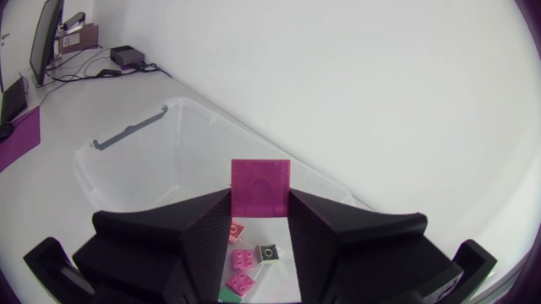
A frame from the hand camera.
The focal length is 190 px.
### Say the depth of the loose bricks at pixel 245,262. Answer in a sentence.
Measured from the camera, the loose bricks at pixel 245,262 is 25.7 cm away.

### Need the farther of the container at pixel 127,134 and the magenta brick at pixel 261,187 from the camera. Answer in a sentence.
Looking at the container at pixel 127,134 and the magenta brick at pixel 261,187, the one further back is the container.

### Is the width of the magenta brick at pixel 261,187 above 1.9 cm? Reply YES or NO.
YES

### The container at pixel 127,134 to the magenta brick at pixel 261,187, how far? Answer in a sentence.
The container at pixel 127,134 and the magenta brick at pixel 261,187 sit about 20.2 cm from each other.

